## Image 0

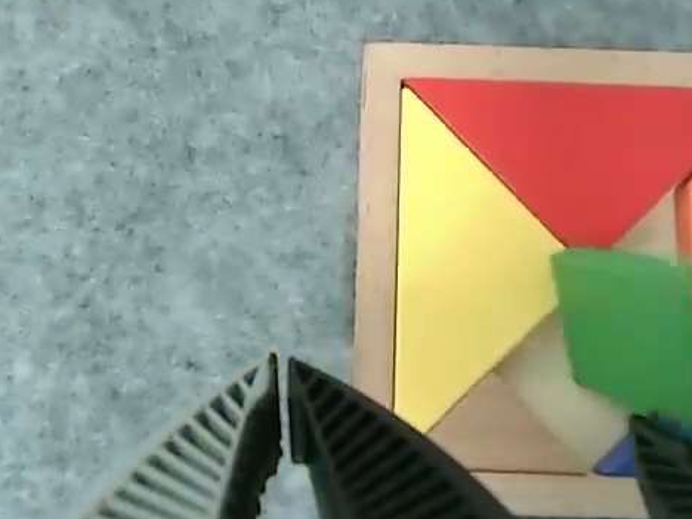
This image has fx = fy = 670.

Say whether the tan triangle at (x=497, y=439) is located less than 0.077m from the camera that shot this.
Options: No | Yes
No
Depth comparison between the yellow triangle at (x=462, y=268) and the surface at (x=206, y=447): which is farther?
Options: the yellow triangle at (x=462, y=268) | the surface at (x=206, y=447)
the yellow triangle at (x=462, y=268)
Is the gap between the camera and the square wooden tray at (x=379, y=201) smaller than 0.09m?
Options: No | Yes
No
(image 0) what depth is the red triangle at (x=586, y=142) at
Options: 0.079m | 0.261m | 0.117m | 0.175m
0.175m
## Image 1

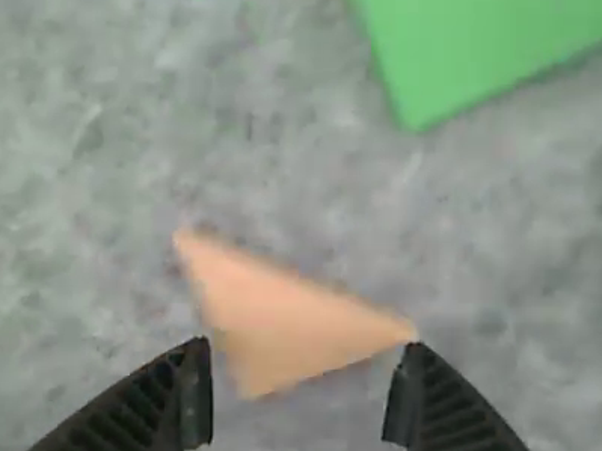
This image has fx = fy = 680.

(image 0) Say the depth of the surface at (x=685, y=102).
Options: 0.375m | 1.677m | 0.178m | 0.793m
0.178m
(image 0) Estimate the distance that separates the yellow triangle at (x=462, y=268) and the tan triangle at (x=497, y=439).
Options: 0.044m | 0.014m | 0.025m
0.044m
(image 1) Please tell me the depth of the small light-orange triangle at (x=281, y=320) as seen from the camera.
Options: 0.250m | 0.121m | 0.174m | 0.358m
0.121m
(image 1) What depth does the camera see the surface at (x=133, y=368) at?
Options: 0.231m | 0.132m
0.132m
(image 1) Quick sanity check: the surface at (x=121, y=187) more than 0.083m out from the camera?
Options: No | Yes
Yes
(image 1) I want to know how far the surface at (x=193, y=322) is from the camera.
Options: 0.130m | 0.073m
0.130m
